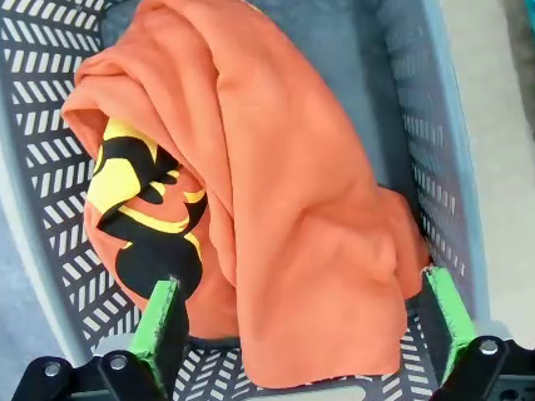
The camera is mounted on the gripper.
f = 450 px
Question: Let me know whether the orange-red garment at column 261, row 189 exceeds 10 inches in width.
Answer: no

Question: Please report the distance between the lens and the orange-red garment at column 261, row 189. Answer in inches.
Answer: 8.8 inches

